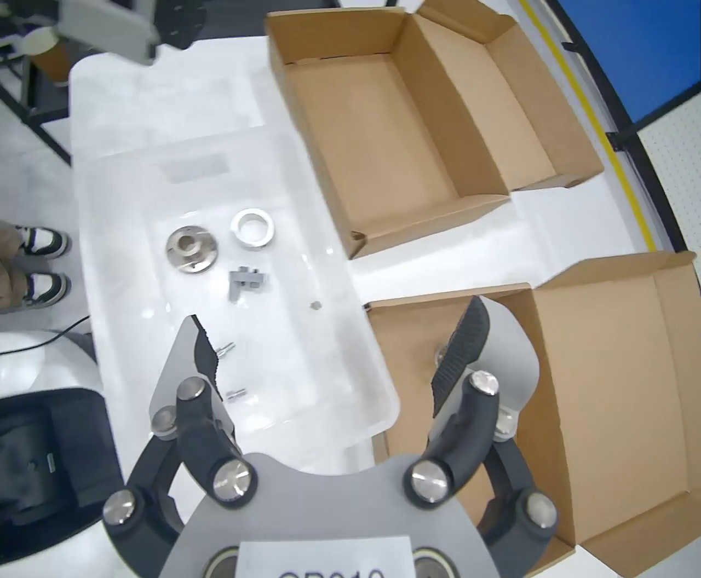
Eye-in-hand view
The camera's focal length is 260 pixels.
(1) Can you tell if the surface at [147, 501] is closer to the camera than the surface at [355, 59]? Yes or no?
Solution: Yes.
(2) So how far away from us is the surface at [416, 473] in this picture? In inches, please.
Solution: 2.2 inches.
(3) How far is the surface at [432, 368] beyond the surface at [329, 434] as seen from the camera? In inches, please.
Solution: 4.6 inches.
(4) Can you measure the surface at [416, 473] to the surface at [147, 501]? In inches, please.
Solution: 2.7 inches.
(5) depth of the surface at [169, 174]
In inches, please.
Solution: 10.4 inches.
